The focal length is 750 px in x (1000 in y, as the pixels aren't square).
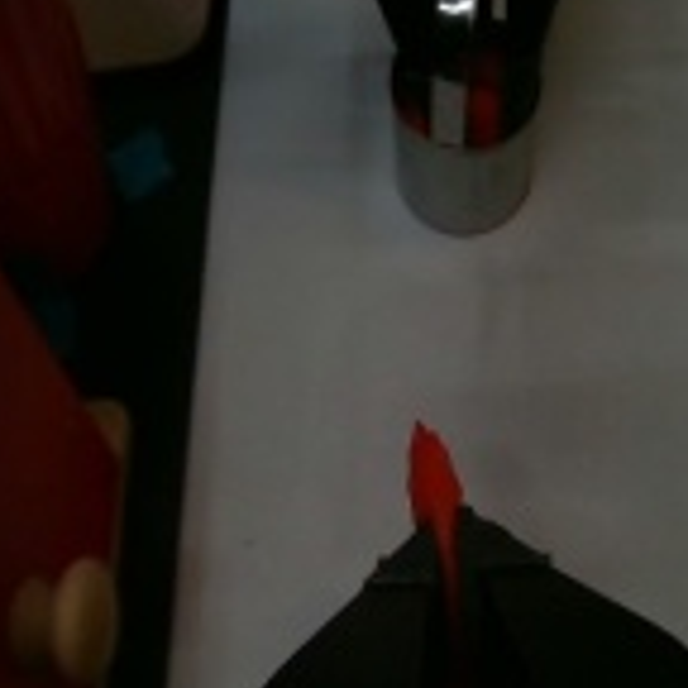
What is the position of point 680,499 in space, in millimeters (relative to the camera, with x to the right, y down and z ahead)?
(115, 40, 242)

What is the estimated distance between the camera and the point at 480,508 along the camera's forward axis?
0.823ft

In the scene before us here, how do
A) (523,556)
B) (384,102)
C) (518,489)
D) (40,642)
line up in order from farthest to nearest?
1. (384,102)
2. (518,489)
3. (40,642)
4. (523,556)

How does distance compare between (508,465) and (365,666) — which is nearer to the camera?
(365,666)

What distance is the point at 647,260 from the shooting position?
285 mm

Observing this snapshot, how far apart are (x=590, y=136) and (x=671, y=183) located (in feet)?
0.123

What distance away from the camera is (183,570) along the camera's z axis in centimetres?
25.5

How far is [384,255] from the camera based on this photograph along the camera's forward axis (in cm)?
30.2

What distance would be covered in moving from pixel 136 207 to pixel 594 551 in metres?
0.212

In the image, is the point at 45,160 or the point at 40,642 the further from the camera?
the point at 45,160

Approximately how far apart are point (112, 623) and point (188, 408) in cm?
8.7

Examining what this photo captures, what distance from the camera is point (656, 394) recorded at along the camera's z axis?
260mm

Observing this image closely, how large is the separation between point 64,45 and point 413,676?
0.229 meters

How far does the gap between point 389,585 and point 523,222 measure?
21.0 centimetres

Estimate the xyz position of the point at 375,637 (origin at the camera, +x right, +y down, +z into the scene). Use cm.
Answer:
(0.4, 2.9, 9.5)

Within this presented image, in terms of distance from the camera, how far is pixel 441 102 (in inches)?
10.31

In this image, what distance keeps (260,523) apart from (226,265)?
0.283 ft

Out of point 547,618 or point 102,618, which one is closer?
point 547,618

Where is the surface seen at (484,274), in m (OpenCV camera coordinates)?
(0.056, -0.020, 0.291)

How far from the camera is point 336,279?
29.9cm

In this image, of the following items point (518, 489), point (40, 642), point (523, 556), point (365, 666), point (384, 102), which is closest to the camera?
point (365, 666)

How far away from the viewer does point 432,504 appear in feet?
0.437

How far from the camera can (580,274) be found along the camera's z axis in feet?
0.938
